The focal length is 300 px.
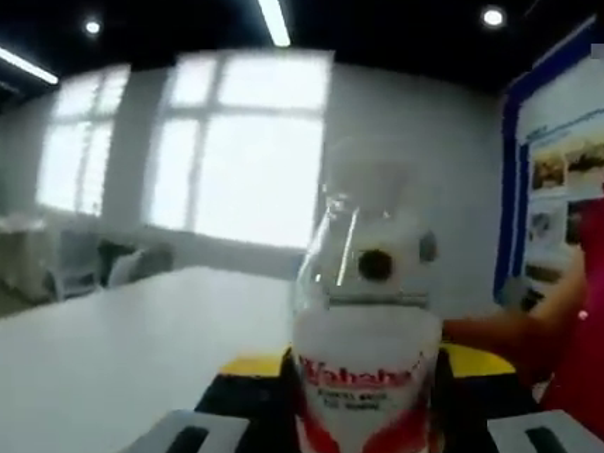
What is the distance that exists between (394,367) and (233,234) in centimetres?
258.8

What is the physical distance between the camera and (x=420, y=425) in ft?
0.275

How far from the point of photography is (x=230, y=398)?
8.0cm

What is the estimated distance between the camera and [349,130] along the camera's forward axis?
241.1cm

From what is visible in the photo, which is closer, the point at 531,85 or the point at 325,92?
the point at 531,85

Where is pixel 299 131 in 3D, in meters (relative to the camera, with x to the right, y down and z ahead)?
(-0.043, -0.809, 2.483)

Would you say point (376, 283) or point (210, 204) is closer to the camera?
point (376, 283)

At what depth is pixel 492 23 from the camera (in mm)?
1406

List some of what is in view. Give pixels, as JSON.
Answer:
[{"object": "white table", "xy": [72, 383]}, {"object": "clear water bottle", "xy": [366, 414]}]

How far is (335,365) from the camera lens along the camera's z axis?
0.274 feet

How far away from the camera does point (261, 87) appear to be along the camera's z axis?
2533mm

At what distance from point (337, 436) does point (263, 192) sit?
250.2cm

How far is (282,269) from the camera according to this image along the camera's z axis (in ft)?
8.267

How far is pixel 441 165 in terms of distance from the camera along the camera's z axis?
227.3 centimetres

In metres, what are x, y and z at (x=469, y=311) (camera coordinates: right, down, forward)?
(1.421, 0.759, 2.226)

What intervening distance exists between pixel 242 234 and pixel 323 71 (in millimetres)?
1609

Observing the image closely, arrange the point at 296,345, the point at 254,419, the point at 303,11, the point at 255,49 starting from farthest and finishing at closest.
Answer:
the point at 255,49, the point at 303,11, the point at 296,345, the point at 254,419

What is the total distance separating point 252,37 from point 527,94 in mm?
2566
